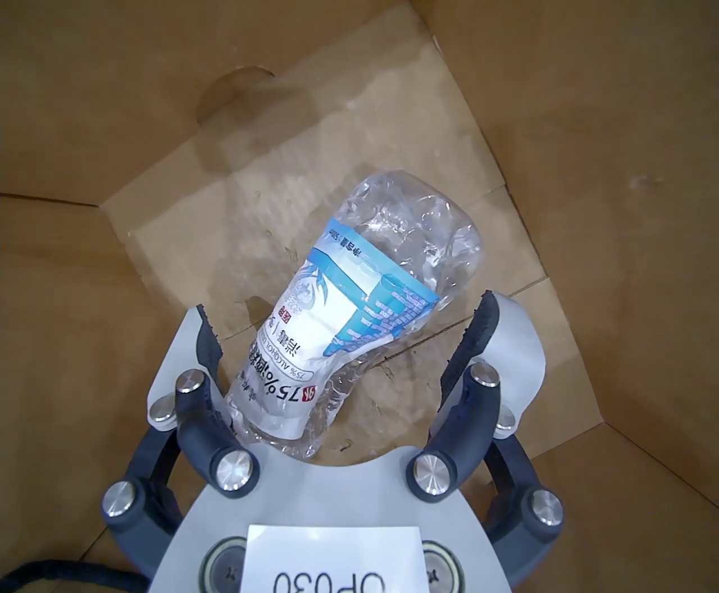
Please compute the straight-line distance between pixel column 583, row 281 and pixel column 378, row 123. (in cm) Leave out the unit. 13.3
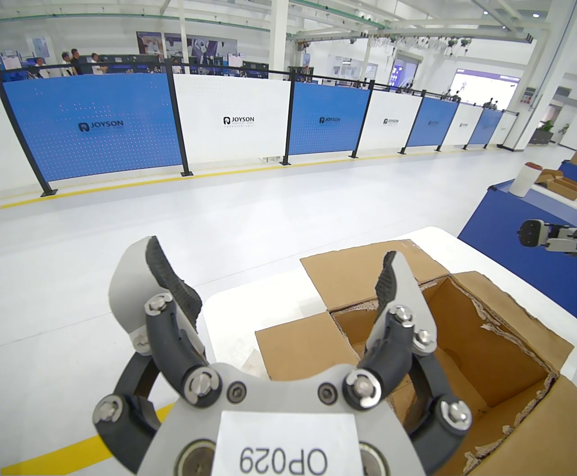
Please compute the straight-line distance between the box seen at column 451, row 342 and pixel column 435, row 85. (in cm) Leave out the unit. 866.7
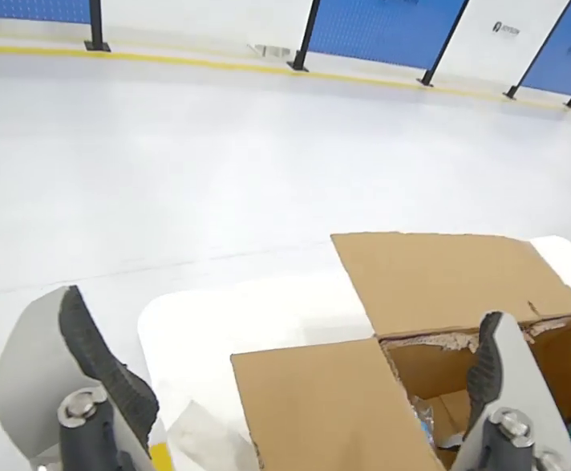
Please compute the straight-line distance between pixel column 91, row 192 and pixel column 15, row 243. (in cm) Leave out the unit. 35.2
